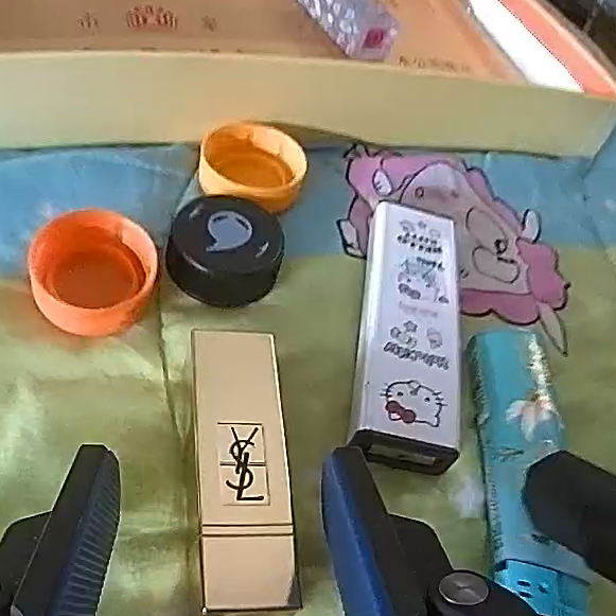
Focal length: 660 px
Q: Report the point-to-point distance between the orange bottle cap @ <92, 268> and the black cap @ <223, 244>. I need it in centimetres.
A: 3.3
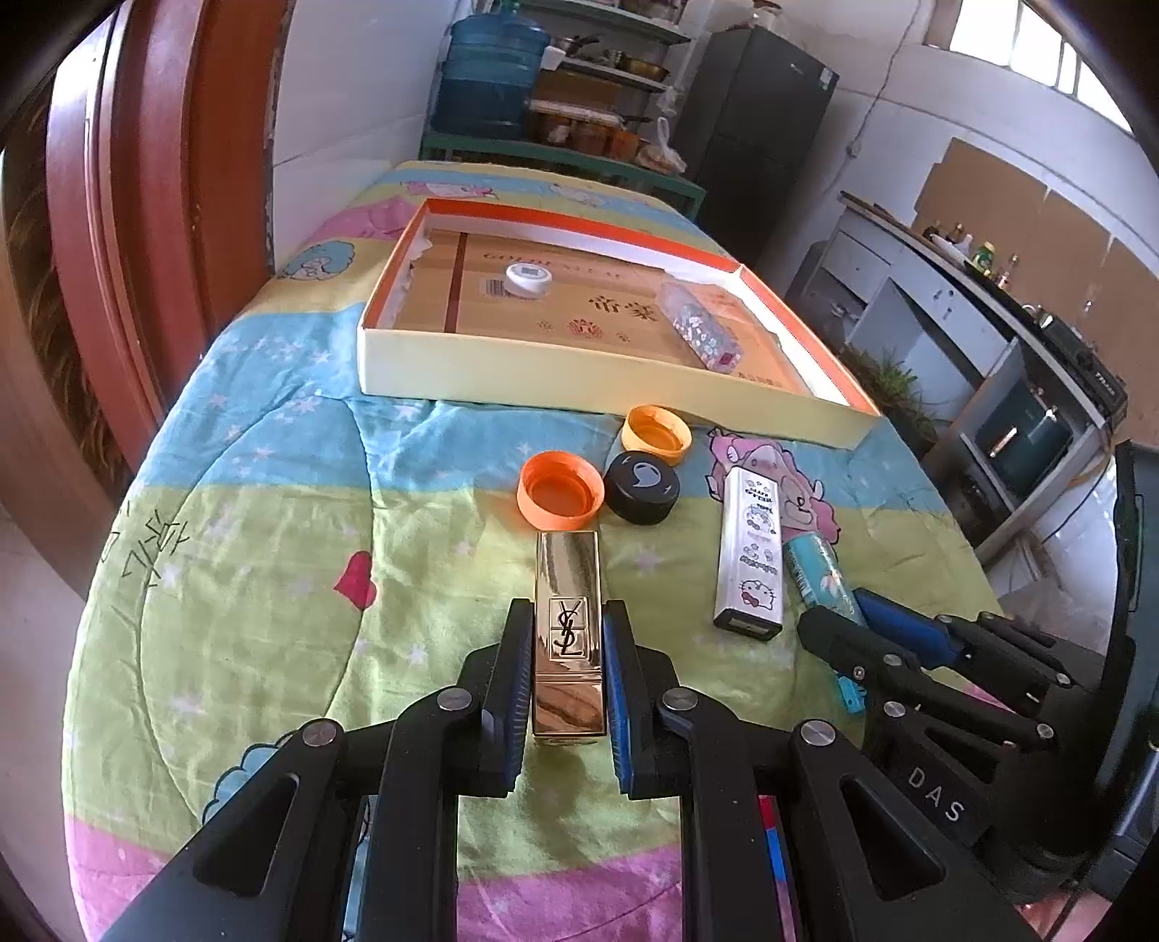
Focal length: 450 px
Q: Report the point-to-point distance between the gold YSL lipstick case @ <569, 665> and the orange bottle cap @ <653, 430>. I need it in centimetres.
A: 12.5
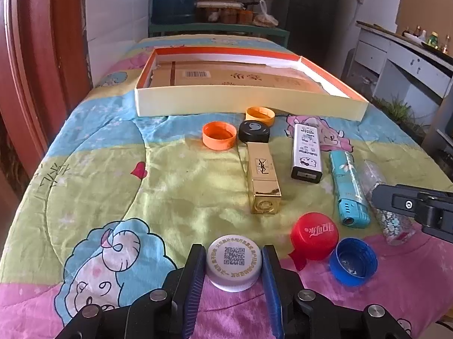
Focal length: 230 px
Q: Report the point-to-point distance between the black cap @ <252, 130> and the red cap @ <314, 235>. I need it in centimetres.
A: 11.6
